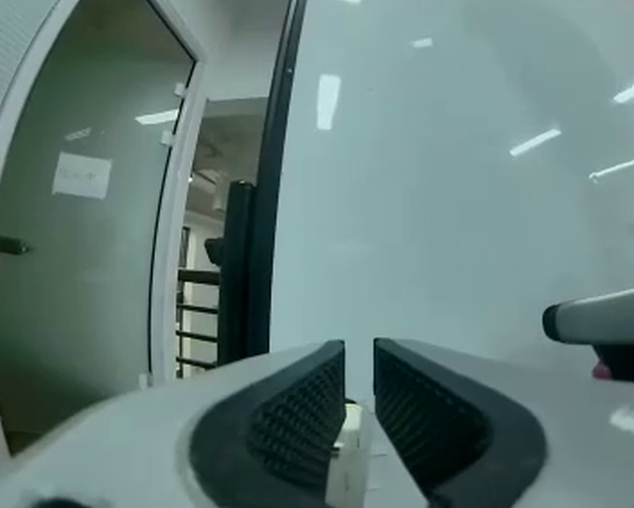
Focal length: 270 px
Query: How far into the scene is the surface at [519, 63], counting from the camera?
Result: 209 mm
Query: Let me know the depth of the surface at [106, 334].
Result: 1150 mm
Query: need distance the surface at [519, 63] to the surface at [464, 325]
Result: 295 mm
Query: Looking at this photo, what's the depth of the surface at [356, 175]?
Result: 217 mm
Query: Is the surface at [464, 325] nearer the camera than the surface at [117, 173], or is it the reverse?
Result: The surface at [464, 325]
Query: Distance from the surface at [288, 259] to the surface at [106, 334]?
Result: 1414 mm
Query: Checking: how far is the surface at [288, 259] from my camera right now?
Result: 217 mm
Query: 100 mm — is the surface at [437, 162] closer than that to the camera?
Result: No
